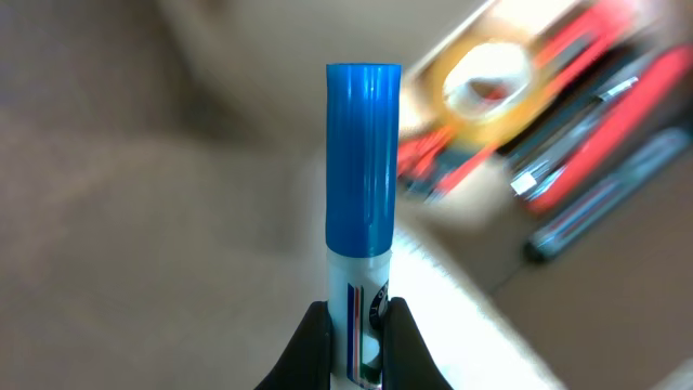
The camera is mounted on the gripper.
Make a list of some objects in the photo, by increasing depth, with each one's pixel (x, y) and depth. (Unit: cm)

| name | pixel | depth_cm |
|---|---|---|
| yellow tape roll | [486, 86] | 17.3 |
| red pen | [667, 69] | 17.8 |
| silver pen | [569, 138] | 18.6 |

